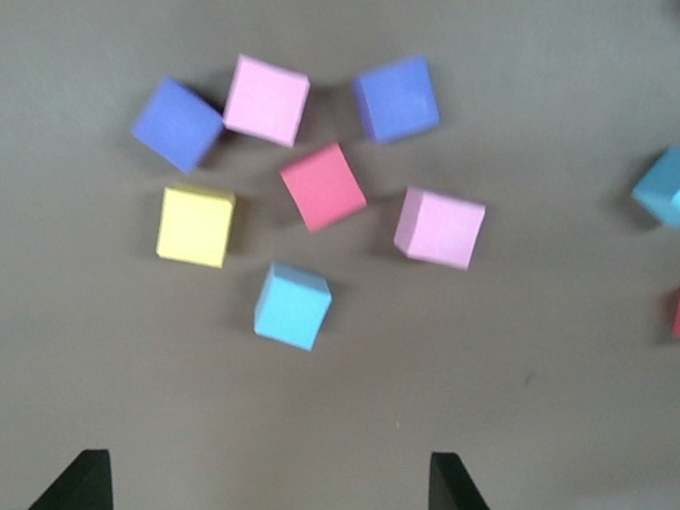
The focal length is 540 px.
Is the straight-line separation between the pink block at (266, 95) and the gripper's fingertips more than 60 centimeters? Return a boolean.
false

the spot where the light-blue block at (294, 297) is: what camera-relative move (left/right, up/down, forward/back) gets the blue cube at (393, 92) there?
8.9 centimeters left, then 18.3 centimeters down, then 4.1 centimeters forward

